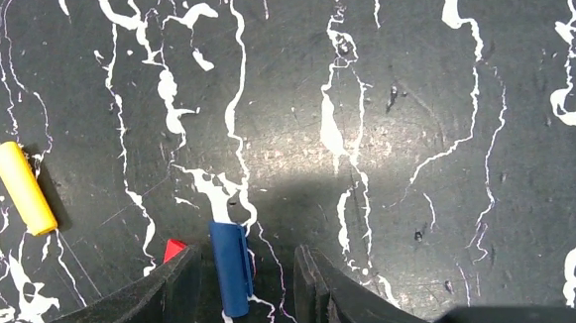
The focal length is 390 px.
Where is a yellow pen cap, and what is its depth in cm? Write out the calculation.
Position in the image: (15, 172)
Edge pixels: (1, 144), (46, 233)
Apparent span = sqrt((46 - 1)**2 + (233 - 144)**2) = 100 px
True span ~ 4.4 cm
Depth = focal length * true span / apparent span = 390 * 4.4 / 100 = 17.2 cm
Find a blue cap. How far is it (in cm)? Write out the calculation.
Position in the image: (226, 237)
Edge pixels: (225, 223), (241, 315)
Apparent span = sqrt((241 - 225)**2 + (315 - 223)**2) = 93 px
True span ~ 4.0 cm
Depth = focal length * true span / apparent span = 390 * 4.0 / 93 = 16.8 cm
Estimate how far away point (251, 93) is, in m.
0.172
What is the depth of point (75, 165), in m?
0.178
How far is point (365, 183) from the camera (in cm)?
17.1
